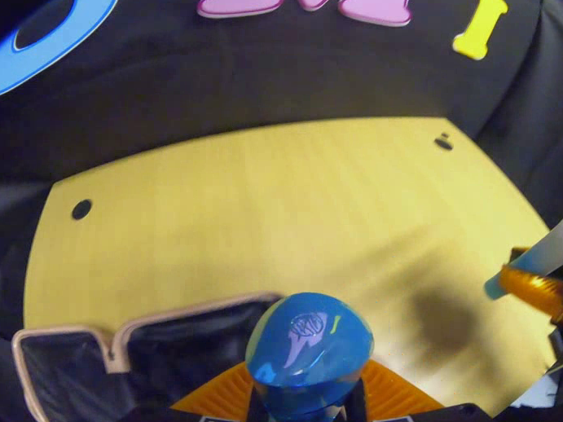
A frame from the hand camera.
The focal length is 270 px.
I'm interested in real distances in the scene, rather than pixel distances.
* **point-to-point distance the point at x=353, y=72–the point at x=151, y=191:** 0.46 m.
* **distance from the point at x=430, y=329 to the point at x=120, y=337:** 0.43 m.
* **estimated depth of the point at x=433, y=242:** 0.40 m.
